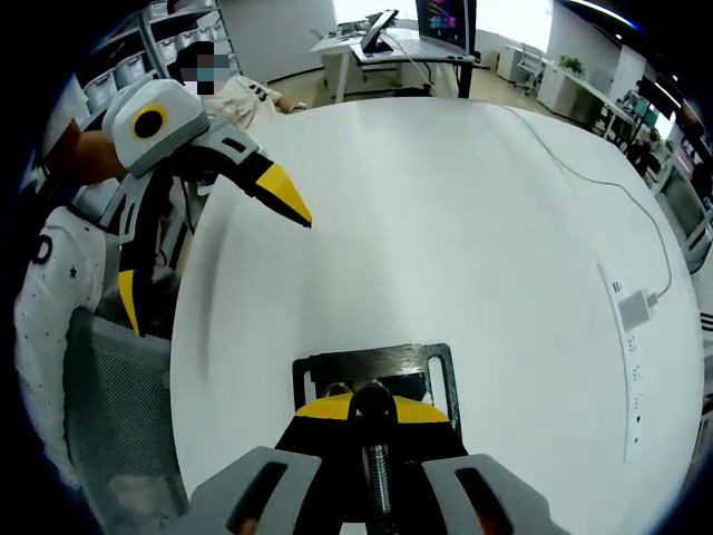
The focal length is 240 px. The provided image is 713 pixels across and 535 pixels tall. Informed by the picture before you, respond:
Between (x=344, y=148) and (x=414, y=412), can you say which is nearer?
(x=414, y=412)

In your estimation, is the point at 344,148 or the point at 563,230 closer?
the point at 563,230

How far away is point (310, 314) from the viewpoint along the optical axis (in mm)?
216

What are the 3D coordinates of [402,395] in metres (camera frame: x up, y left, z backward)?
(-0.065, -0.021, -0.124)

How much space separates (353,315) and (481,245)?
6.03 inches

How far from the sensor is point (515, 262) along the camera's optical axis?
0.718 feet

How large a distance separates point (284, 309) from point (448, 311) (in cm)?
15.5

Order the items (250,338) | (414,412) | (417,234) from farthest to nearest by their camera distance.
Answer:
(417,234)
(250,338)
(414,412)

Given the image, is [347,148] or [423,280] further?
[347,148]

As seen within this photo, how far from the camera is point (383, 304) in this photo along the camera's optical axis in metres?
0.214

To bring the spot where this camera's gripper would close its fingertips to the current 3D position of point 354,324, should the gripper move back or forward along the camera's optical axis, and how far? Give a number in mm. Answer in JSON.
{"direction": "forward", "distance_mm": 83}

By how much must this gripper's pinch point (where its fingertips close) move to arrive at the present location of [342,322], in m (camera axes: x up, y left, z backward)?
(0.026, 0.026, -0.085)

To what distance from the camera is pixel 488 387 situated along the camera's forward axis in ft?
0.569

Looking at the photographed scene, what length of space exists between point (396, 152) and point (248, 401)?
0.361 metres

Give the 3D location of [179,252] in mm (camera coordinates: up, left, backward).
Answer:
(174, 1081, -1049)

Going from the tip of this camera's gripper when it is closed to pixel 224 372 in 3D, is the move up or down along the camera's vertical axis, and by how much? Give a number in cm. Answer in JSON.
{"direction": "down", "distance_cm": 3.0}

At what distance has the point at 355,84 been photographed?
189.6 cm

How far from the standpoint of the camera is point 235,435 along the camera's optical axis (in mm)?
170

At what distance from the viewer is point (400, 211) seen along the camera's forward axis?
0.256m

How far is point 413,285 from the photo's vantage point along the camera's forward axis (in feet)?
0.718

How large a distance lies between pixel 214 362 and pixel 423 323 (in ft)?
0.712

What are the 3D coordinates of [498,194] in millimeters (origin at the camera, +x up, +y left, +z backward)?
(115, -172, -259)

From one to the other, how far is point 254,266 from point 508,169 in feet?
1.222

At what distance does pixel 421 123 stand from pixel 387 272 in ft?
0.996

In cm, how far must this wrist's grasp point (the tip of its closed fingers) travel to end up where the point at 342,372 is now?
3.2

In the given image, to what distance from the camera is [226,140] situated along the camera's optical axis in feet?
0.427

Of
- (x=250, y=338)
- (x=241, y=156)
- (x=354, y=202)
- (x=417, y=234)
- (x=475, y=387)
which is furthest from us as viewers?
(x=354, y=202)
